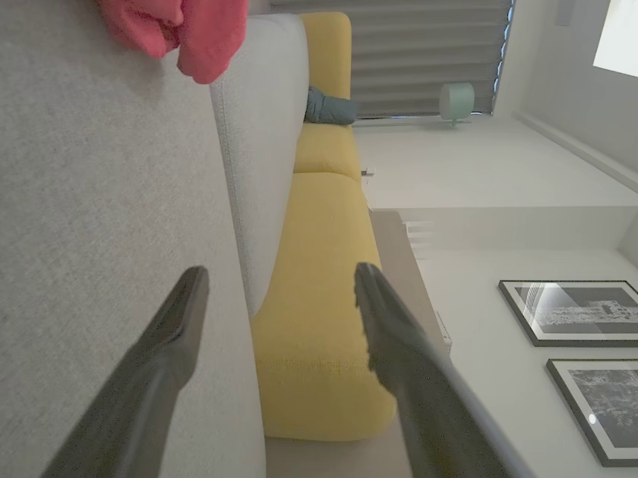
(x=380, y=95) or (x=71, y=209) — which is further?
(x=380, y=95)

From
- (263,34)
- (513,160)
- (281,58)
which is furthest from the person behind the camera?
(513,160)

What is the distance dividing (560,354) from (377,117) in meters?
2.81

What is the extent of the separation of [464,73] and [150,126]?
398.0 centimetres

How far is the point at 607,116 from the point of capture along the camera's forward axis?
270.1cm

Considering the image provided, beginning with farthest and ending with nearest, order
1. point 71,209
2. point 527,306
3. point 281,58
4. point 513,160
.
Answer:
point 513,160
point 527,306
point 281,58
point 71,209

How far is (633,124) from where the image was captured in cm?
247.8

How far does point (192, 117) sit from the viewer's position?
30.9 centimetres

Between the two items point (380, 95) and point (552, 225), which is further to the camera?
point (380, 95)

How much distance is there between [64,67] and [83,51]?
0.058 feet

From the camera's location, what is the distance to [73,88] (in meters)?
0.16

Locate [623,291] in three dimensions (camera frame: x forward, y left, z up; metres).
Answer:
(1.884, -1.454, -0.254)

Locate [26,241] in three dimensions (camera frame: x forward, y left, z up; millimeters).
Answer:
(131, 114, -1)

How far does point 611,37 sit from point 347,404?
10.338 feet

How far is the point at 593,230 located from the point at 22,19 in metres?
2.63

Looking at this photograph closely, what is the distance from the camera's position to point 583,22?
2915mm

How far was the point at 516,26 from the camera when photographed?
3387 mm

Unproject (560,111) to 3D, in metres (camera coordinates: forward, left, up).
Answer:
(3.212, -1.967, 1.050)

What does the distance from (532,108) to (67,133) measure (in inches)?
164.30

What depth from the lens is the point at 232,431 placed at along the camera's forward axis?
398mm

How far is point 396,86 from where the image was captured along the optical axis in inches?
144.31

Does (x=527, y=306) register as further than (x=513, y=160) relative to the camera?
No

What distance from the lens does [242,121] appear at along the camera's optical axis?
2.057 feet
